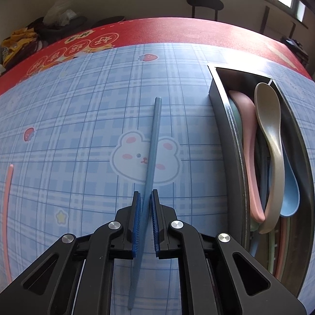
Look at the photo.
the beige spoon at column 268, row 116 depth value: 11.5 cm
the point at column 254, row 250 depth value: 9.9 cm
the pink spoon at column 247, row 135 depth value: 12.3 cm
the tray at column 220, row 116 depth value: 13.5 cm
